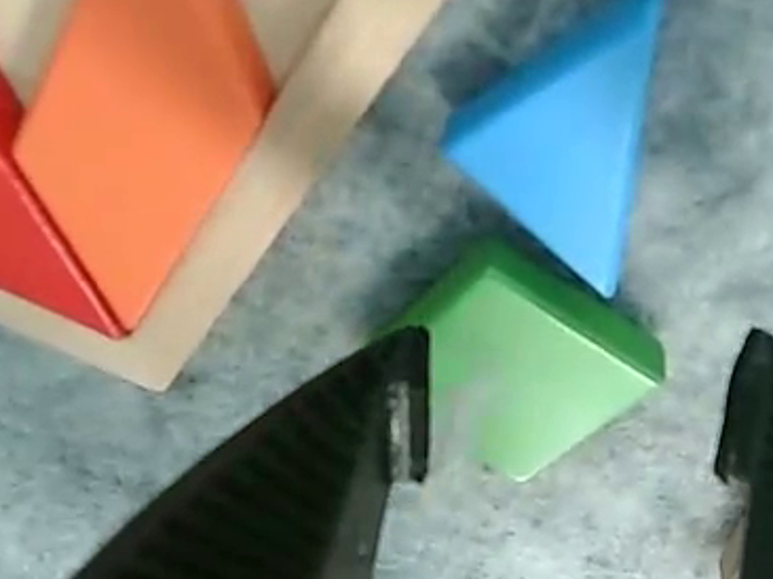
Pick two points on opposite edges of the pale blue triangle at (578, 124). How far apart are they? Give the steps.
Real size ≈ 2.2 cm
Edges: (466, 105), (640, 135)
Apparent size = √((640 - 466)² + (135 - 105)²) = 177 px
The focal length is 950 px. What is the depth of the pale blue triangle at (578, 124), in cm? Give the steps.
Depth = focal length × real size / apparent size = 950 × 2.2 / 177 = 11.8 cm
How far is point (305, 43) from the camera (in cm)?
11.8
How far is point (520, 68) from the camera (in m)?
0.117
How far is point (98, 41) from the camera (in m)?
0.112
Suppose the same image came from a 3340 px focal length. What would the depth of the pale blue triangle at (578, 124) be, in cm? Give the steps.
Depth = focal length × real size / apparent size = 3340 × 2.2 / 177 = 41.5 cm
